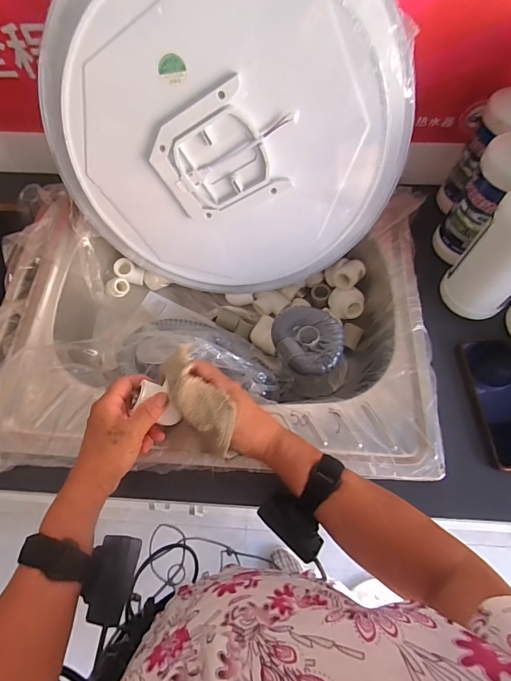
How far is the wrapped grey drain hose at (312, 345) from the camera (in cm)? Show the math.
Edge pixels: (272, 339), (345, 339)
True size ≈ 10.4 cm
Apparent size = 345 - 272 = 73 px
Focal length ≈ 390 px
Depth = focal length * true size / apparent size = 390 * 10.4 / 73 = 55.6 cm
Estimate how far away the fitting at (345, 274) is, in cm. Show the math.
Edge pixels: (324, 273), (365, 273)
True size ≈ 6.7 cm
Apparent size = 365 - 324 = 41 px
Depth = focal length * true size / apparent size = 390 * 6.7 / 41 = 63.7 cm
